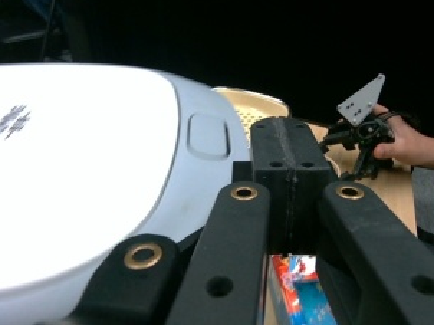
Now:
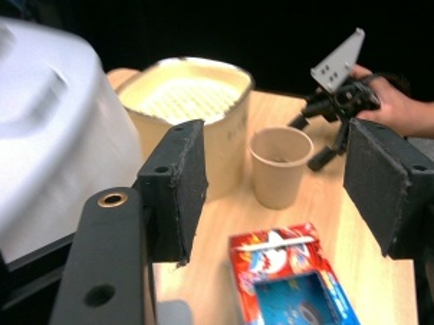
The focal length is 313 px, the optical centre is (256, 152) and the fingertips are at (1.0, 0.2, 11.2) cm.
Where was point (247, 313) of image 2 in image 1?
[290, 306]
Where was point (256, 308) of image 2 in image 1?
[297, 302]
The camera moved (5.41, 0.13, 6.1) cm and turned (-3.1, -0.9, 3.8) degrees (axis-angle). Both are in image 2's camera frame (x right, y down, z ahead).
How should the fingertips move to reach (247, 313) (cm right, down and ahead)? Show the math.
In image 1: (290, 306)
Lens distortion: small
Without the rotation = (290, 306) rotated by (3.1, 0.9, -3.8) degrees = (303, 283)
Parallax in x = 303 - 247 = 56 px
Pixels from centre = 303 - 256 = 47 px
Depth = (focal length · move right - pixels from centre · move ahead) / parallax = (313 · 5.41 - 47 · 6.1) / 56 = (1693.33 - 286.7) / 56 = 1406.63 / 56 = 25.1 cm
Right of the camera = (x - centre x) · depth / focal length = (247 - 256) · 25.1 / 313 = -0.7 cm
Down from the camera = (y - centre y) · depth / focal length = (313 - 152) · 25.1 / 313 = 12.9 cm
Offset = (right, down, depth) - fingertips = (-0.7, 12.9, 25.1) - (1.0, 0.2, 11.2) = (-1.7, 12.7, 13.9) cm
If I closed now, would that point be between the fingertips? no
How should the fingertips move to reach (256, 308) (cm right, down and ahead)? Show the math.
In image 1: (297, 302)
Lens distortion: small
Without the rotation = (297, 302) rotated by (3.1, 0.9, -3.8) degrees = (310, 279)
Parallax in x = 310 - 256 = 54 px
Pixels from centre = 310 - 256 = 54 px
Depth = (focal length · move right - pixels from centre · move ahead) / parallax = (313 · 5.41 - 54 · 6.1) / 54 = (1693.33 - 329.4) / 54 = 1363.93 / 54 = 25.3 cm
Right of the camera = (x - centre x) · depth / focal length = (256 - 256) · 25.3 / 313 = 0.0 cm
Down from the camera = (y - centre y) · depth / focal length = (308 - 152) · 25.3 / 313 = 12.6 cm
Offset = (right, down, depth) - fingertips = (0.0, 12.6, 25.3) - (1.0, 0.2, 11.2) = (-1.0, 12.4, 14.1) cm
If I closed now, would that point be between the fingertips? no
